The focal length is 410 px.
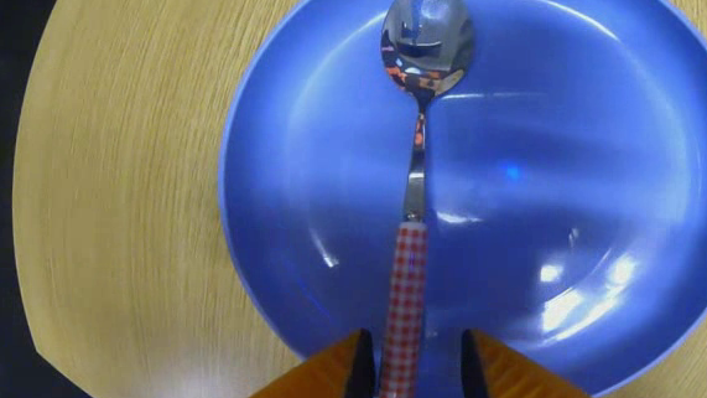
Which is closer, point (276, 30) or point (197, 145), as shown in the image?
point (276, 30)

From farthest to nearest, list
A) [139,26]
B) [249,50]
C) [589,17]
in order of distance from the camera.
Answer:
[139,26], [249,50], [589,17]

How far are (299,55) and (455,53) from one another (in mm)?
62

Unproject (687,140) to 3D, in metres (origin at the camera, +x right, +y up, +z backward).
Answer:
(0.126, 0.024, -0.115)

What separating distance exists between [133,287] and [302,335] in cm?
13.4

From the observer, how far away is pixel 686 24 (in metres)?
0.093

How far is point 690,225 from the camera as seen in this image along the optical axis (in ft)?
0.385

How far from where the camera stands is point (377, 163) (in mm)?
162

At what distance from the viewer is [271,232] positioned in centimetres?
16.6

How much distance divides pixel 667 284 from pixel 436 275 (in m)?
0.096

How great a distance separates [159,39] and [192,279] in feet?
0.512

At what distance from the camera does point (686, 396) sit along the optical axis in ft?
0.436

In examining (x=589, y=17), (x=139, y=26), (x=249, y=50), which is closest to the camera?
(x=589, y=17)

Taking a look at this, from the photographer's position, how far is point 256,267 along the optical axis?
0.160 meters

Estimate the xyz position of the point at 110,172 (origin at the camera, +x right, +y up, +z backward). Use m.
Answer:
(-0.151, 0.015, -0.219)

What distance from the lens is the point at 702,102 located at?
10.5 centimetres

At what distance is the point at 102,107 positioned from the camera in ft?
0.719

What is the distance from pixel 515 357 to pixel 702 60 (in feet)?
0.452

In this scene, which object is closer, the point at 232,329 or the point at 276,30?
the point at 276,30

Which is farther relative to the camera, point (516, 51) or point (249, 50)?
point (249, 50)

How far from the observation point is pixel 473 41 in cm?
14.1

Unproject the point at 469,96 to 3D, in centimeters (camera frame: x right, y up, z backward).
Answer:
(4.5, 4.6, -14.8)

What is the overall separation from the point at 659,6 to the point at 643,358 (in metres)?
0.152
